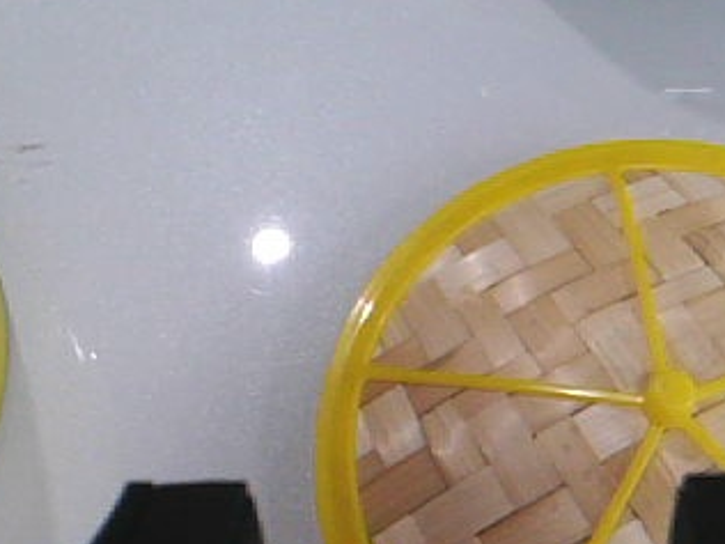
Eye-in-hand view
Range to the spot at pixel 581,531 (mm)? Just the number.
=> 328
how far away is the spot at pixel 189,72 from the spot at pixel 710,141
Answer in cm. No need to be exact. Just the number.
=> 21
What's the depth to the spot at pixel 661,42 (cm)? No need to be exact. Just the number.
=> 45
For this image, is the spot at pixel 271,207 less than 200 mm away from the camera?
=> No.
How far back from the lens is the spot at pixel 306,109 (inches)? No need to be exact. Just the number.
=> 18
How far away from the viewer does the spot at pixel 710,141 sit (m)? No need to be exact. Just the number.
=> 0.42
